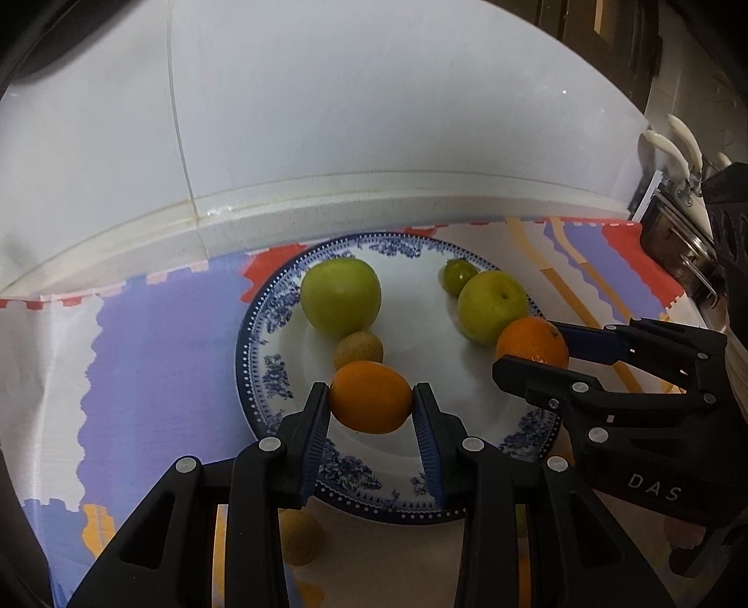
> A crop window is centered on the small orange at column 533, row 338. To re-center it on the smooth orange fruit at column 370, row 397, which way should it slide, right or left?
Left.
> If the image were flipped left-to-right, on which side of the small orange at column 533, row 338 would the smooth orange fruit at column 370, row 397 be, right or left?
Right.
